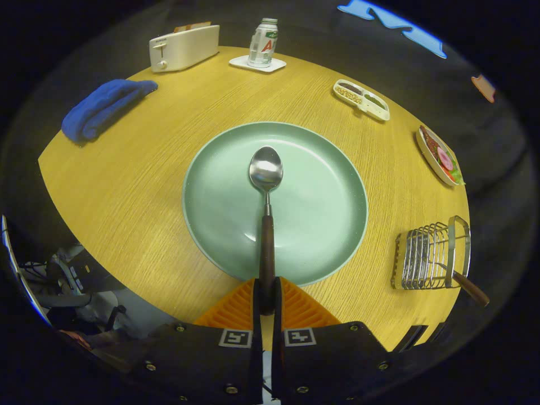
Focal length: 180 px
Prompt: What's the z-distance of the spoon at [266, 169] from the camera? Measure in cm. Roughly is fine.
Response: approx. 20 cm

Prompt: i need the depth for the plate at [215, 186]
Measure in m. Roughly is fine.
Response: approx. 0.19 m

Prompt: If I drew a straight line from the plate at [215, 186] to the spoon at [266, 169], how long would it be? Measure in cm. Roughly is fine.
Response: approx. 6 cm

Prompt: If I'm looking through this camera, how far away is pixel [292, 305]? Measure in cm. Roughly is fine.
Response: approx. 10 cm

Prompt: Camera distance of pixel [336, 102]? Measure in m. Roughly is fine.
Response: approx. 0.33 m

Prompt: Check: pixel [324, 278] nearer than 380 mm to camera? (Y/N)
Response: Y

